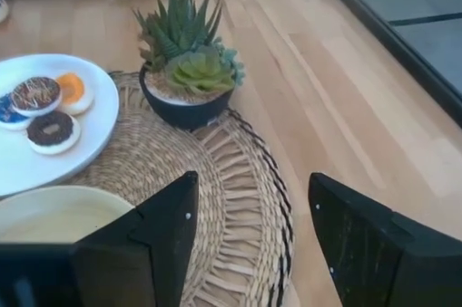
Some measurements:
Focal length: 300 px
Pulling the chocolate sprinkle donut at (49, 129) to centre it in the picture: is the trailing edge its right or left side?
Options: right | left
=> left
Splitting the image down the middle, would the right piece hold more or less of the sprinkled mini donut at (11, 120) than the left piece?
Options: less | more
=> less
